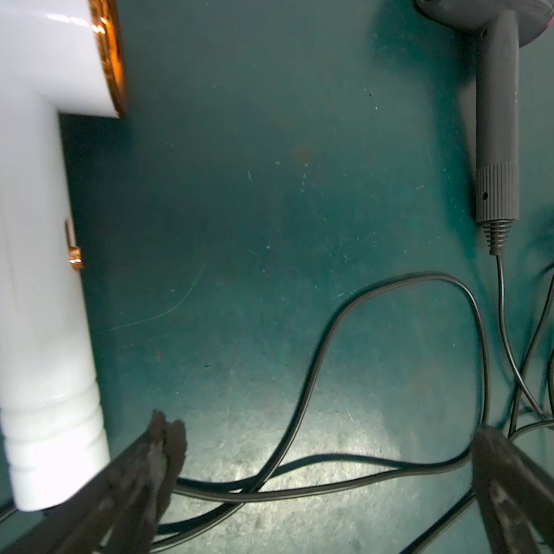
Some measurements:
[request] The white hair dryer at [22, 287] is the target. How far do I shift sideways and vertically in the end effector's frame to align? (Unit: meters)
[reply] 0.118 m left, 0.026 m up
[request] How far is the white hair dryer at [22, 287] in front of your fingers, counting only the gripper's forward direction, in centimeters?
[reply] 4.4 cm
